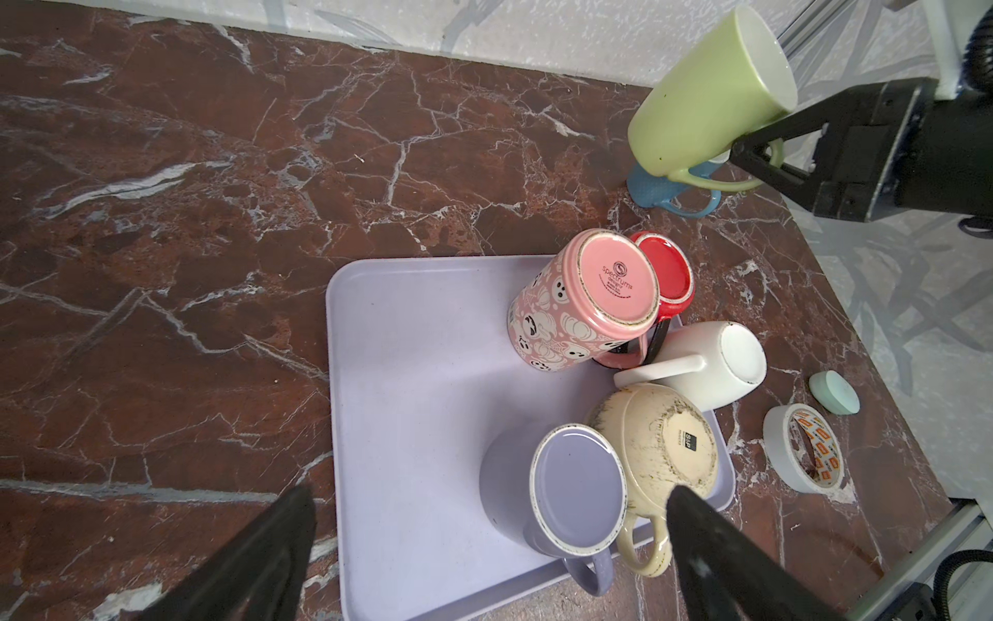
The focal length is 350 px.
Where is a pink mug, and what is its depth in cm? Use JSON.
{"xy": [587, 305], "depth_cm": 24.3}
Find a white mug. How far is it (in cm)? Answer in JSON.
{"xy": [708, 363], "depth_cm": 29.6}
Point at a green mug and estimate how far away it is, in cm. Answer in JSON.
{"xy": [725, 91], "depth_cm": 24.7}
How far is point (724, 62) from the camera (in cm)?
24.2
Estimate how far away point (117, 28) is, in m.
0.326
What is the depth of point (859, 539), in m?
0.411
